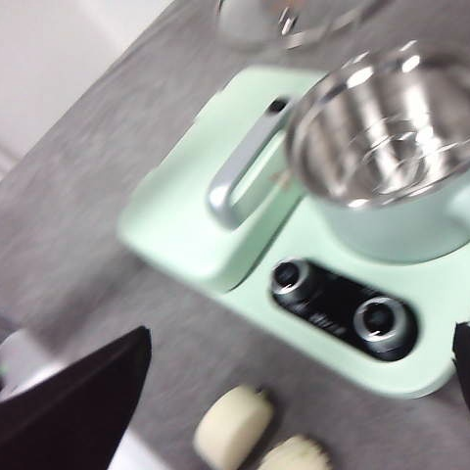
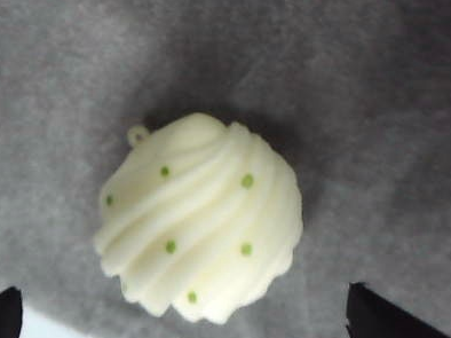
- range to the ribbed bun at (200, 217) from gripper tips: 21 mm.
